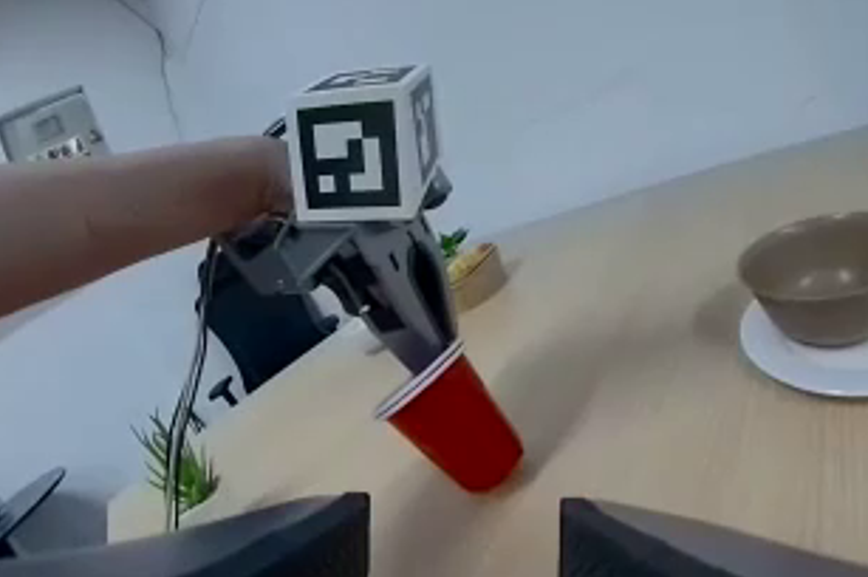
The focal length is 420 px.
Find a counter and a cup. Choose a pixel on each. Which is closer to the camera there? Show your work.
Counter: at (694, 439), depth ≈ 21.8 cm
Cup: at (465, 422), depth ≈ 24.7 cm
Compare the depths: 21.8 < 24.7
Closer: counter
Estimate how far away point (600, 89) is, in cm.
79.0
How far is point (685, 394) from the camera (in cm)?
25.5
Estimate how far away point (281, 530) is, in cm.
7.1
